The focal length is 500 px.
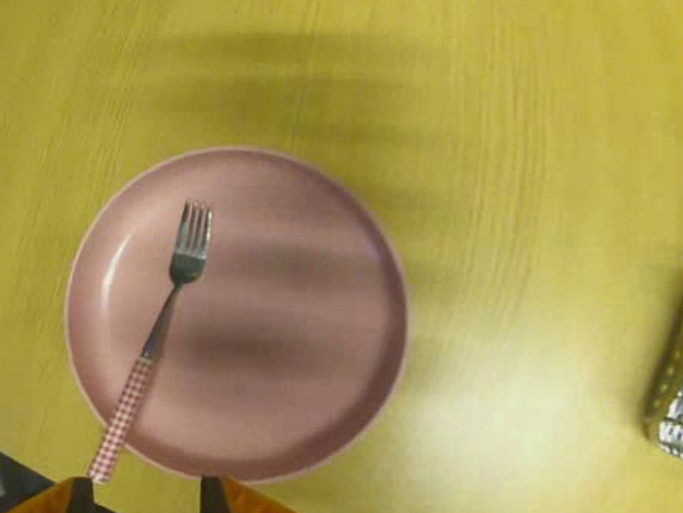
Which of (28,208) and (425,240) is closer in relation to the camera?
(425,240)

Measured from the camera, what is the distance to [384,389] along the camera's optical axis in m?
0.259

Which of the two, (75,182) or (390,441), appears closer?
(390,441)

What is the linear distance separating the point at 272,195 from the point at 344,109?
0.081m

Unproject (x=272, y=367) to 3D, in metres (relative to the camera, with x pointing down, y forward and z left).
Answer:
(0.074, 0.285, 0.038)

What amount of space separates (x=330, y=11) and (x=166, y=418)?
337mm

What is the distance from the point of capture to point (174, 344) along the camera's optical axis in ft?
0.964

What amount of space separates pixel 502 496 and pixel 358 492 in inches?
3.63

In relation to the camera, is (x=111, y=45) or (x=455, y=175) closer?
(x=455, y=175)

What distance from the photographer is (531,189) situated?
0.290 meters

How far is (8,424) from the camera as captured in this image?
301 millimetres

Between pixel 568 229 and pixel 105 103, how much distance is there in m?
0.333

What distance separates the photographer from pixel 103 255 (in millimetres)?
292

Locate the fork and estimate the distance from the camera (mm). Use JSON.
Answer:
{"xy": [160, 323], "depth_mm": 291}

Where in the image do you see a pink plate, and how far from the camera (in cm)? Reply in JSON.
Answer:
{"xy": [320, 393], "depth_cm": 27.8}

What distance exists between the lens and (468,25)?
0.310 m

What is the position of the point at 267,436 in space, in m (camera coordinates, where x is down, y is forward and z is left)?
(0.120, 0.275, 0.037)

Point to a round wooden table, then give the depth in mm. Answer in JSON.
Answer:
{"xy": [534, 178], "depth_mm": 291}

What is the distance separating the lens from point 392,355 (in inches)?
10.57

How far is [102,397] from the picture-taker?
277 millimetres
